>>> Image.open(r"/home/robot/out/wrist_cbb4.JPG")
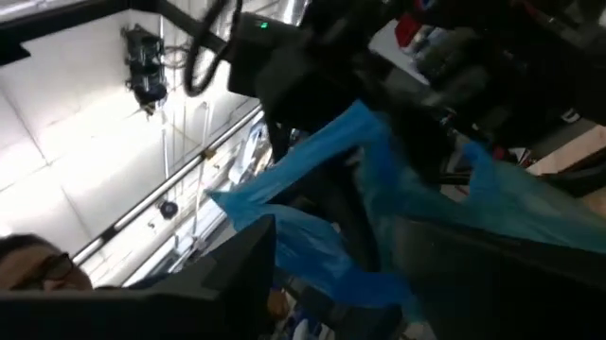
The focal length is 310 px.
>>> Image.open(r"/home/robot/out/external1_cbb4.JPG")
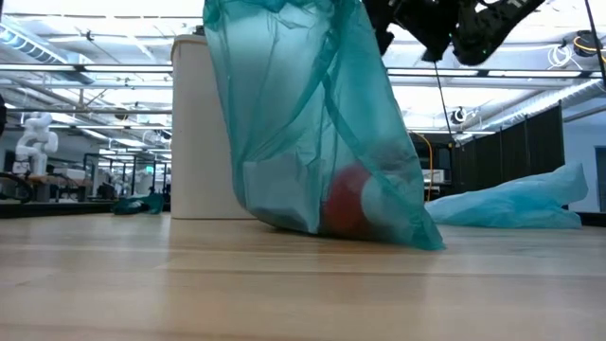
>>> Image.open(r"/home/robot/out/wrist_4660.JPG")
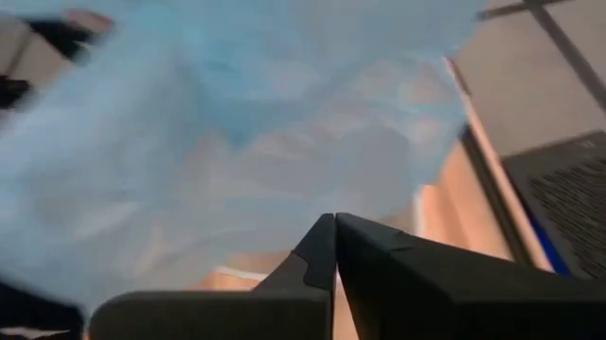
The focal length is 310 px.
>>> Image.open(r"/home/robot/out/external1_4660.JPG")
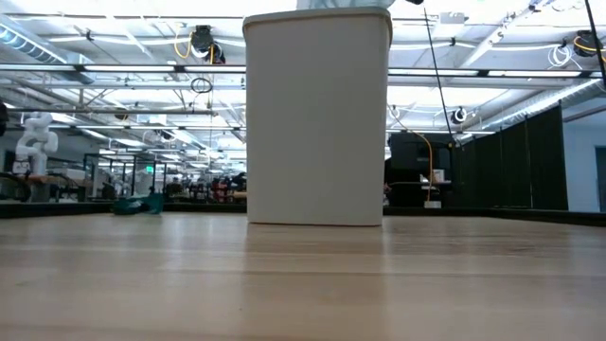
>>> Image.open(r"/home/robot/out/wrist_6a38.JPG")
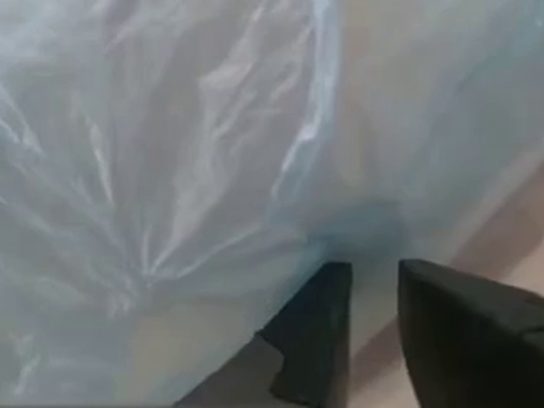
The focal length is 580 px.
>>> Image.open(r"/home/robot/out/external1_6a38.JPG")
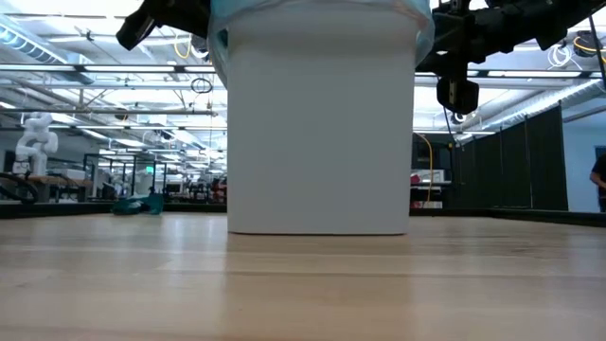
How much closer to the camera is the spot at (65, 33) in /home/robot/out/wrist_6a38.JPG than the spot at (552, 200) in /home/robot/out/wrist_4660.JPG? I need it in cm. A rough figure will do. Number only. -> 55
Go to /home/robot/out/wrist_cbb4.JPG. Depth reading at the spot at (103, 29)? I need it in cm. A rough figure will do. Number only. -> 241
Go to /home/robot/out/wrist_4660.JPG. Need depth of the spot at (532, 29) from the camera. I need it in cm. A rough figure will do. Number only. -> 156
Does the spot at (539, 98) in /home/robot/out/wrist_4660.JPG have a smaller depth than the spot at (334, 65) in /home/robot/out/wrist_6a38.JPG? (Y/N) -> N
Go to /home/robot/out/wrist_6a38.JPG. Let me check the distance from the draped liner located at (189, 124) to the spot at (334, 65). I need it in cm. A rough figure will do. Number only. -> 3
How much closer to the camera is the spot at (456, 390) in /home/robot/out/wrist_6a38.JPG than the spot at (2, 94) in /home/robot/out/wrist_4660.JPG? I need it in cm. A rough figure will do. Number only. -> 62
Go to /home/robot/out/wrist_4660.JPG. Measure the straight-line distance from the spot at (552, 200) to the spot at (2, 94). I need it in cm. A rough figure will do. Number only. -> 124
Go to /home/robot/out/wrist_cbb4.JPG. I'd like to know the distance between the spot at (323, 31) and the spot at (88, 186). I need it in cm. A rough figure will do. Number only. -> 384
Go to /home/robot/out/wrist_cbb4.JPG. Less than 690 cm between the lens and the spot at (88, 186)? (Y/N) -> Y
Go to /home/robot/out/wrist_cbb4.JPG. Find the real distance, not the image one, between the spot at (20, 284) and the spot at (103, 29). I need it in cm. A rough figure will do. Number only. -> 244
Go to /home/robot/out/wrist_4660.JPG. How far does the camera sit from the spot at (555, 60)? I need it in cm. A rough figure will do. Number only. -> 145
